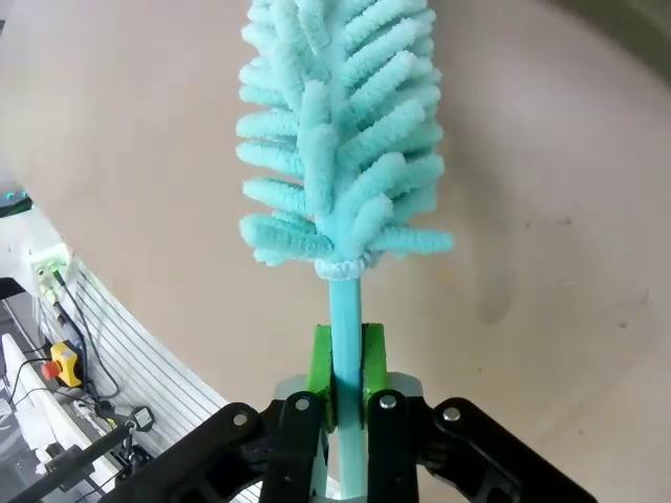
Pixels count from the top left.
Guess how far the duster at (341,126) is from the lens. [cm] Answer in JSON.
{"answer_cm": 9.8}
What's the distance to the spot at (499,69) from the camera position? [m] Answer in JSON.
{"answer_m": 0.189}
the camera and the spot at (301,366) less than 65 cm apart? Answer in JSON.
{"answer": true}
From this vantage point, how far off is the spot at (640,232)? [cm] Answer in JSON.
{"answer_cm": 17.5}
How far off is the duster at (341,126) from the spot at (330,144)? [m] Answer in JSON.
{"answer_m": 0.009}
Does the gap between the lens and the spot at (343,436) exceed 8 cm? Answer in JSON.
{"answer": true}
